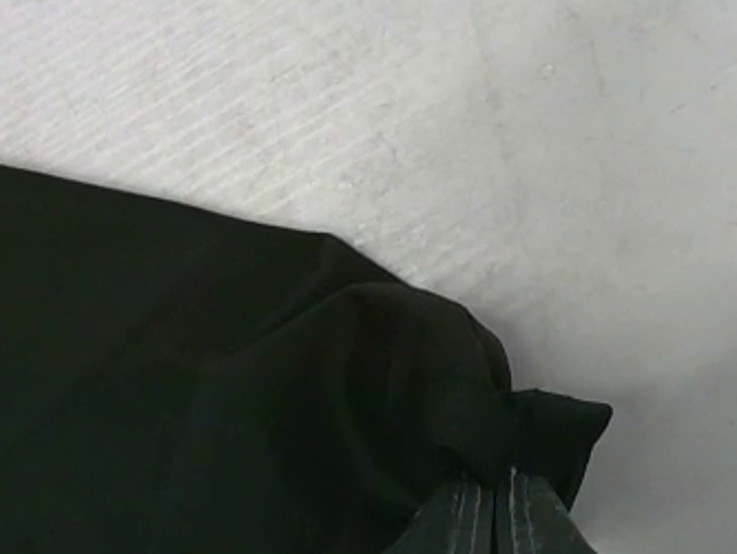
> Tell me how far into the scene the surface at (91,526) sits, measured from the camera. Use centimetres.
20.9 centimetres
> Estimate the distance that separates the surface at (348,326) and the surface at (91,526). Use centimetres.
7.6 centimetres
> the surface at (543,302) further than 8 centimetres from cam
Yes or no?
yes
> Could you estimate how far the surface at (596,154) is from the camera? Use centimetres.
19.6 centimetres
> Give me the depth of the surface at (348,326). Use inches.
7.9 inches
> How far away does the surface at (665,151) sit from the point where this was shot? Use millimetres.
193 millimetres
